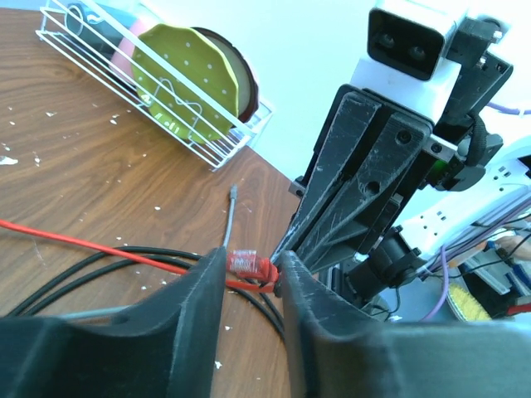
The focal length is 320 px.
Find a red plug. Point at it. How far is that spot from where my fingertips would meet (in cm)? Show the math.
Where the fingertips would meet: pixel (252, 255), depth ≈ 14.8 cm
Red plug: pixel (244, 263), depth ≈ 13.5 cm
Forward = object depth - fingertip depth = 13.5 - 14.8 = -1.3 cm
Right of the fingertips ≈ -0.3 cm
Down from the fingertips ≈ 0.1 cm
Total distance = sqrt(forward^2 + right^2 + down^2) = sqrt((-1.3)^2 + (-0.3)^2 + 0.1^2) = 1.3 cm
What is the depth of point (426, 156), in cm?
19.9
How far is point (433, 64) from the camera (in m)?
0.170
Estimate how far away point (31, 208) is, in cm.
33.0
